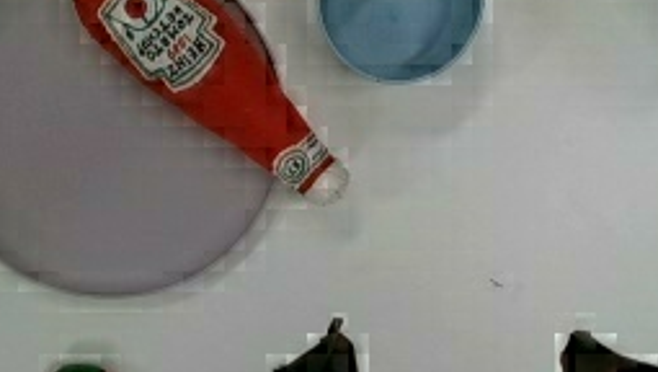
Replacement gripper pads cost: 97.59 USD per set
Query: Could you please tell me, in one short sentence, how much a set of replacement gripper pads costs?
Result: A set of replacement gripper pads costs 97.59 USD.
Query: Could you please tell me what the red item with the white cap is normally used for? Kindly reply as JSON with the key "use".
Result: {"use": "holding and dispensing ketchup"}
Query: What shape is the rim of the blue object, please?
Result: Round, partly out of view
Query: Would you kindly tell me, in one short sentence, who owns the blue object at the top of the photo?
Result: I'm sorry, but I can't tell who owns it from the photo.
Query: Is the gap between the camera and point 318,267 smaller than 9.9 in?
Result: nope
Query: the mauve-grey plate at 47,179 further than 11 in from cam
Result: yep
Query: Depth of point 225,223 from the viewer (inches)? Reply in plain English.
Result: Looks like 21.3 in.
